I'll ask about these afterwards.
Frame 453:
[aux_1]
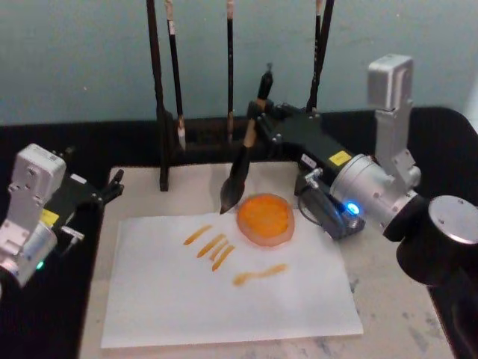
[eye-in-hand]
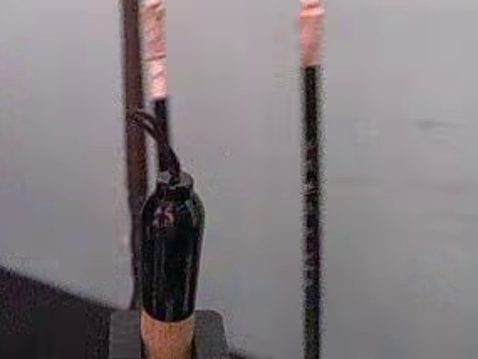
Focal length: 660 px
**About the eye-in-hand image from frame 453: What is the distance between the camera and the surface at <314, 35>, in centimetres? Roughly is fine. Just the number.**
28

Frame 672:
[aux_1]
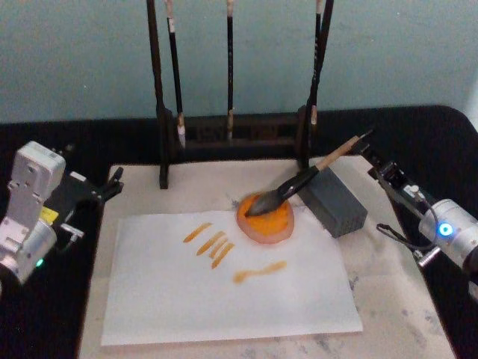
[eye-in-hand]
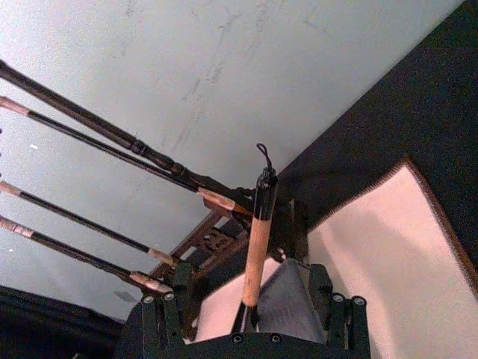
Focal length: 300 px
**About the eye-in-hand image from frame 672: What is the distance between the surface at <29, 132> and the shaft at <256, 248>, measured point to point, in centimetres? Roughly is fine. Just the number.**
46

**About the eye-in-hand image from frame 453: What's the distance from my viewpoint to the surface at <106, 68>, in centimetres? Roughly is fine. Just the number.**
56

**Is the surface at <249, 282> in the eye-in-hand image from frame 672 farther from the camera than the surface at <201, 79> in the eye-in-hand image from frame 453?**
No.

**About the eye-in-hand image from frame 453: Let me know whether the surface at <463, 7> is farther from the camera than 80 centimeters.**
No.

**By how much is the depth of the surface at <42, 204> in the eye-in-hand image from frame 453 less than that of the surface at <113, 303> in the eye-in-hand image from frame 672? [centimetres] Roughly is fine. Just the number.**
26

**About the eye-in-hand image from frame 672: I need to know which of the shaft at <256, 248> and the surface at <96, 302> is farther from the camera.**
surface at <96, 302>

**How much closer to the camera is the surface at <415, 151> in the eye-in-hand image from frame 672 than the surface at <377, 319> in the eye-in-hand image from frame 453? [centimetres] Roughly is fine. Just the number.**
26

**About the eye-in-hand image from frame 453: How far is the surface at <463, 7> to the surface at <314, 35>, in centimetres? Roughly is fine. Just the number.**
17

